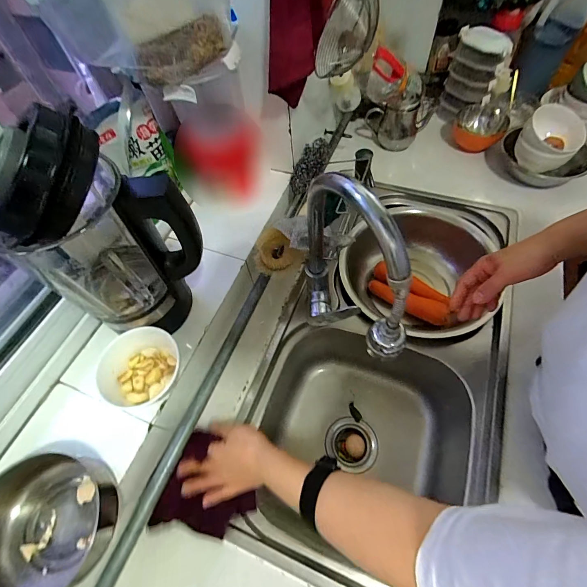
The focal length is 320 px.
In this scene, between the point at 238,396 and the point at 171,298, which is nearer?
the point at 171,298

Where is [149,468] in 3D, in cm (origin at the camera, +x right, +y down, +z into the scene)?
(-20.0, 24.3, 44.8)

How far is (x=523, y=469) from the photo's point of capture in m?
0.449

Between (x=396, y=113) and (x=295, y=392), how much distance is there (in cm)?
70.0

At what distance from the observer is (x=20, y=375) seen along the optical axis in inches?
18.01

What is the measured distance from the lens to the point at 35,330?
461 mm

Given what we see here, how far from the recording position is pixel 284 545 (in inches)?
17.76

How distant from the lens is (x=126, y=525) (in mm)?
414

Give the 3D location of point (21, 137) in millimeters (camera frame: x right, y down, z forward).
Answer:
(-253, -145, 299)

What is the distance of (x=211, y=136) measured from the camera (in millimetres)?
602

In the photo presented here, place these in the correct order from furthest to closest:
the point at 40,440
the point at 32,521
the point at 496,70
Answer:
the point at 496,70 > the point at 40,440 > the point at 32,521

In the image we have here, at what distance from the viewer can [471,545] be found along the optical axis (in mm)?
232

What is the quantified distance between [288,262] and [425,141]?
0.660m

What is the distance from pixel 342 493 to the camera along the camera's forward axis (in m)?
0.338

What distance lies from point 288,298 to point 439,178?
2.059 feet

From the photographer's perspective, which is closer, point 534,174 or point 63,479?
point 63,479

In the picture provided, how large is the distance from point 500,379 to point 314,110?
2.267 ft

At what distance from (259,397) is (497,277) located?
1.341 feet

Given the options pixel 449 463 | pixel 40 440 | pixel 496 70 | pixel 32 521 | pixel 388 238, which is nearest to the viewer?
pixel 388 238

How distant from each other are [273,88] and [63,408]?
2.090 feet

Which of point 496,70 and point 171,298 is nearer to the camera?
point 171,298

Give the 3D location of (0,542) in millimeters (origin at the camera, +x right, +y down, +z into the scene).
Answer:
(-320, 271, 352)

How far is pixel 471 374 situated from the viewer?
2.055 feet
